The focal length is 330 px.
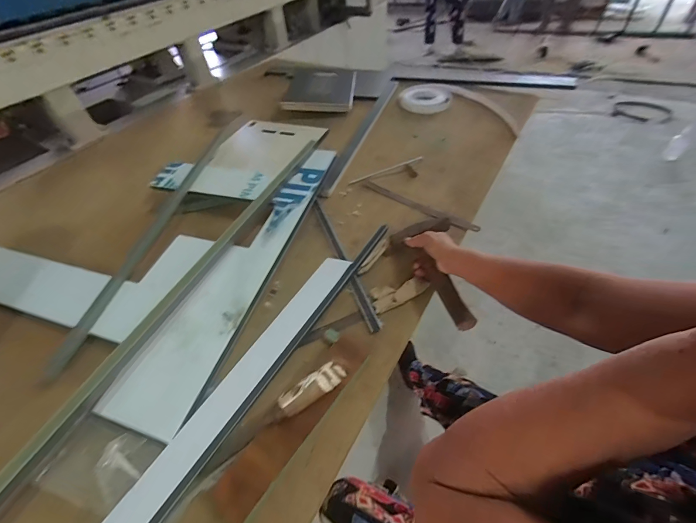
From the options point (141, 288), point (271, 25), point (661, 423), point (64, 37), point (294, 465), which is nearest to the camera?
point (661, 423)

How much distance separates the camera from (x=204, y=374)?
1.646ft

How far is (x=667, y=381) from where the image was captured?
6.80 inches

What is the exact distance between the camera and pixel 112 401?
0.48 m

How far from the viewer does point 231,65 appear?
1891mm

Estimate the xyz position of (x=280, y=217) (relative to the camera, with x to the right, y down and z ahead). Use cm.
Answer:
(-14.0, -9.2, 68.1)

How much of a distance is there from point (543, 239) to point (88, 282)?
1.68 metres

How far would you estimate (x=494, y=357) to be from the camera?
115.7 cm

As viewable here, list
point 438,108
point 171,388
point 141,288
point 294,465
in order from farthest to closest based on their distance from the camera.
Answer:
1. point 438,108
2. point 141,288
3. point 171,388
4. point 294,465

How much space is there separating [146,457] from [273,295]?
0.30m

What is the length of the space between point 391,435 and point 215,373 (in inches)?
25.83

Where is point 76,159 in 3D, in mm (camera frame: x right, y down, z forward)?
(-862, -325, 1034)

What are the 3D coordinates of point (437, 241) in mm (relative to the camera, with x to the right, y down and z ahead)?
(156, -34, 566)

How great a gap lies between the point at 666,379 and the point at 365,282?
0.47 m

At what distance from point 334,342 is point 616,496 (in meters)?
0.37

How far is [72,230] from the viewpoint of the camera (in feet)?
2.71

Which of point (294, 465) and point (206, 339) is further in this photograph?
point (206, 339)

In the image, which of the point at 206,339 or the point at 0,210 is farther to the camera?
the point at 0,210

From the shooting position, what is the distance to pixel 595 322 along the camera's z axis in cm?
34.9

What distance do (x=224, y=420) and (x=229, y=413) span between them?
11mm

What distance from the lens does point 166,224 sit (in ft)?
2.64

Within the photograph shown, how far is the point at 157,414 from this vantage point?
1.523 feet

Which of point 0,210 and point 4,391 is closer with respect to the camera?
point 4,391
